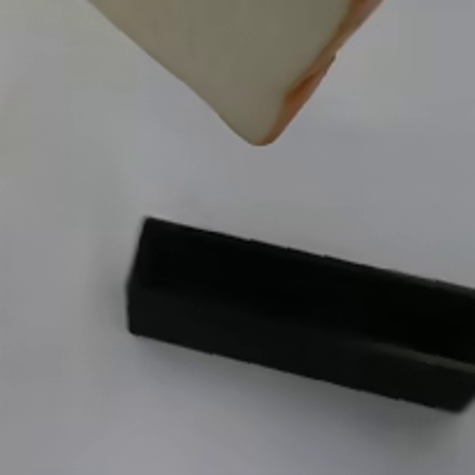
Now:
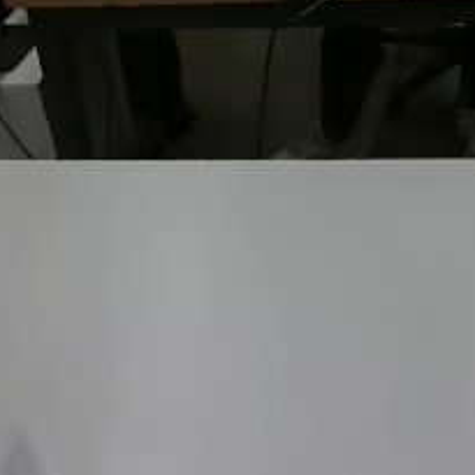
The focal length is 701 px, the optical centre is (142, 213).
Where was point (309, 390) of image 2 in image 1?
out of view
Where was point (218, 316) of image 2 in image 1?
out of view
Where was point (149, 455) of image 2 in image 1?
out of view
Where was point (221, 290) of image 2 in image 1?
out of view
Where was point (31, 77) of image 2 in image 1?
out of view
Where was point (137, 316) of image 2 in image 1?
out of view
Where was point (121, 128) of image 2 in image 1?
out of view
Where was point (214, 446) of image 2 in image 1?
out of view
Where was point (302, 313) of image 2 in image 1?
out of view
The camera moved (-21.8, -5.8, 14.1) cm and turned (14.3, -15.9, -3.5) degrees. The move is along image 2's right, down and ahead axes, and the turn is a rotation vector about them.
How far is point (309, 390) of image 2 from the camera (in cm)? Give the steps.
Match in image 1: out of view, so can't triangulate
Depth by eye ≈ 38.0 cm
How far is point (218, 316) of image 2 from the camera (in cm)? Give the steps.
Match in image 1: out of view, so can't triangulate
Depth by eye ≈ 42.9 cm
